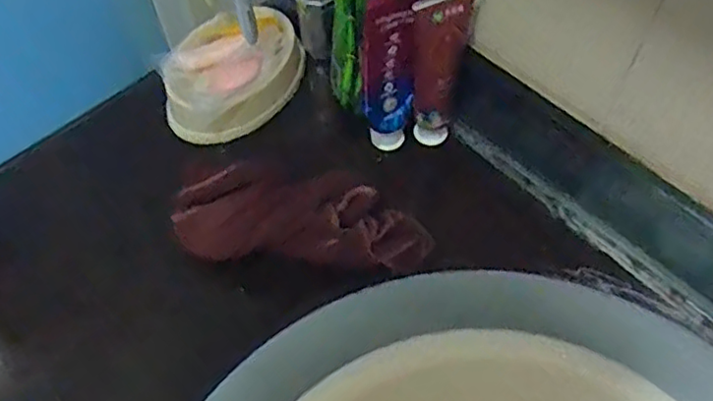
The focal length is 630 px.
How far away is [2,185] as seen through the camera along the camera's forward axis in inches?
23.48

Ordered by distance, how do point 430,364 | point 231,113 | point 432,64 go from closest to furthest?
1. point 430,364
2. point 432,64
3. point 231,113

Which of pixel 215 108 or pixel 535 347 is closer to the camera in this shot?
pixel 535 347

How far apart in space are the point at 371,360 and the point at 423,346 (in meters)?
0.036

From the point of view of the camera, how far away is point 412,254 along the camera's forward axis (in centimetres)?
49.9

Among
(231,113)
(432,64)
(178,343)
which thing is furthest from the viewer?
(178,343)

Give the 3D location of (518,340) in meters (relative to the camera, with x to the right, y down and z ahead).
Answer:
(0.111, 0.096, 0.431)

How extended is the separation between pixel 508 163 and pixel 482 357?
190 millimetres

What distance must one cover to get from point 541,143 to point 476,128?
5.8 cm

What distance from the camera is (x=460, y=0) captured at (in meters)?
0.451

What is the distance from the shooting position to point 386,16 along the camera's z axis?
44.7cm

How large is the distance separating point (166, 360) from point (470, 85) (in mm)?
530

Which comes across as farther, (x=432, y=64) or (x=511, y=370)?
(x=432, y=64)

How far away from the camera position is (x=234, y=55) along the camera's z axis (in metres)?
0.567

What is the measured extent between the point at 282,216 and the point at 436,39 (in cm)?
17.6

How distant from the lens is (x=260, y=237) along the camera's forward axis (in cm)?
46.9

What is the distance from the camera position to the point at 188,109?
1.826 ft

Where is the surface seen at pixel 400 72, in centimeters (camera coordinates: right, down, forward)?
(3.6, -10.5, 51.8)

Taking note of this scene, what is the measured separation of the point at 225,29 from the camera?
60.2cm

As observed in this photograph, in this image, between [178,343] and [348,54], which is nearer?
[348,54]

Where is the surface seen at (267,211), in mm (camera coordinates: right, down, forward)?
(-66, 8, 468)

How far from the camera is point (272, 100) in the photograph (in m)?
0.585

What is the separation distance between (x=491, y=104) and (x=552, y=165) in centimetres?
7.2
